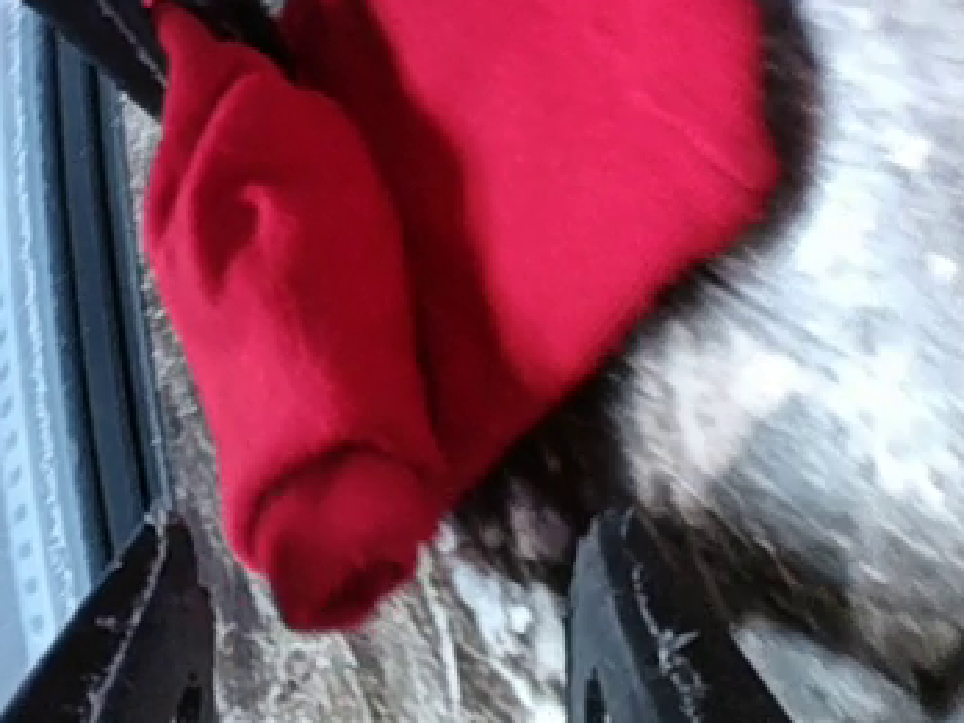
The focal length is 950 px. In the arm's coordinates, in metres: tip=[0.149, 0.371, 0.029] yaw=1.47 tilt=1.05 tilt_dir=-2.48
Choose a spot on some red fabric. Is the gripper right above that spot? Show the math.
Red fabric: pixel (405, 242)
Spot straight below the gripper: (579, 526)
Offset right in the picture: about -0.019 m
Offset up in the picture: about 0.030 m
Picture right, in the arm's axes = (cos(yaw), sin(yaw)) = (cos(1.47), sin(1.47)) = (0.101, 0.995)
Picture up, in the arm's axes = (-sin(yaw), cos(yaw)) = (-0.995, 0.101)
Move = offset right * picture right + offset up * picture up = -0.019 * (0.101, 0.995) + 0.030 * (-0.995, 0.101) = (-0.032, -0.016) m
Goal = tip + move = (0.149, 0.371) + (-0.032, -0.016) = (0.117, 0.355) m
Distance to move = sqrt((-0.032)^2 + (-0.016)^2) = 0.036 m
Lined up (within 0.02 m)? 0.036 >= 0.02, so no
